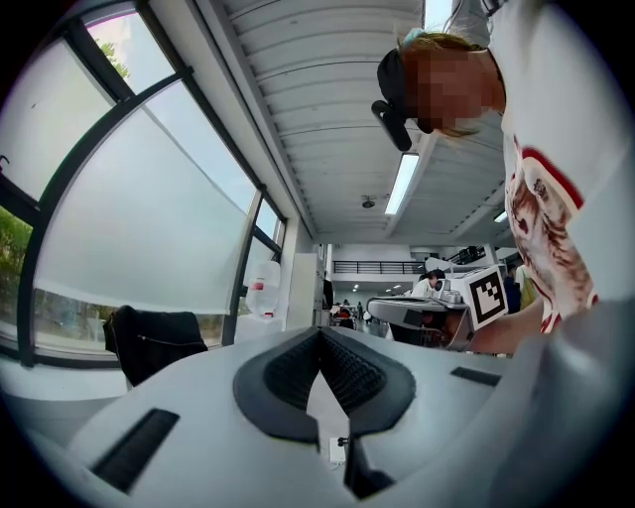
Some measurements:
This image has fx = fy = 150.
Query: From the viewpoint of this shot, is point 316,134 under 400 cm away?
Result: Yes.
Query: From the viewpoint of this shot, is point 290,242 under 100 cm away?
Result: No.
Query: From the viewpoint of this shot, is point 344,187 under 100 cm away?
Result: No.
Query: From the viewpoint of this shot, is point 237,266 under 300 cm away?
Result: Yes.
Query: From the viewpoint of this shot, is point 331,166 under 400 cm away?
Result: Yes.
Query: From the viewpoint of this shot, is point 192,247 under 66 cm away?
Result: No.
